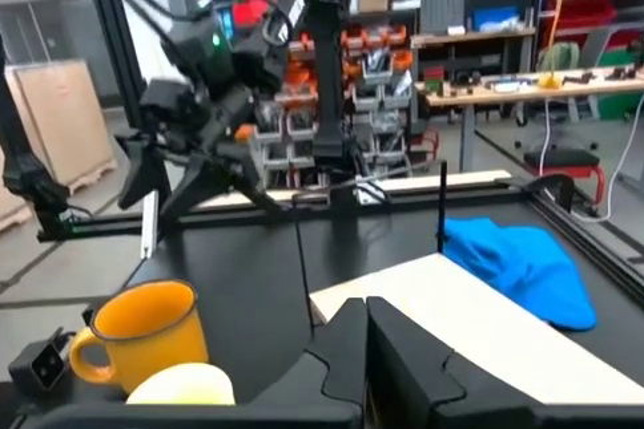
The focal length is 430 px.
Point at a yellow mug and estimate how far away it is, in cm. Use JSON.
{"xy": [164, 339], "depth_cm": 42.6}
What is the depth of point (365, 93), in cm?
206.3
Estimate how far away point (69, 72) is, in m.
3.41
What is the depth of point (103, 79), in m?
4.14
